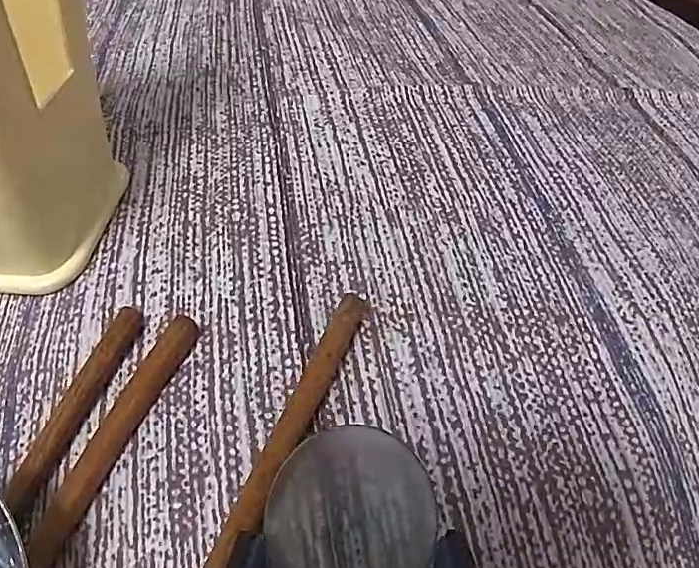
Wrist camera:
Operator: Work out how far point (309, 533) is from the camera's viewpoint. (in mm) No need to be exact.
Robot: 112 mm
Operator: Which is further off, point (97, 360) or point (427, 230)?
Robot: point (427, 230)
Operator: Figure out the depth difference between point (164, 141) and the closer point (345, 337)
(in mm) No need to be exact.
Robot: 67 mm
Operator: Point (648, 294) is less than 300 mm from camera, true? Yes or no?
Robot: yes
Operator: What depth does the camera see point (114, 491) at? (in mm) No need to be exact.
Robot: 130 mm
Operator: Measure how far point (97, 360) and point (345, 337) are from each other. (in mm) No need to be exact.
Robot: 65 mm
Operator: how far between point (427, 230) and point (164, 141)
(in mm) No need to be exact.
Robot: 108 mm
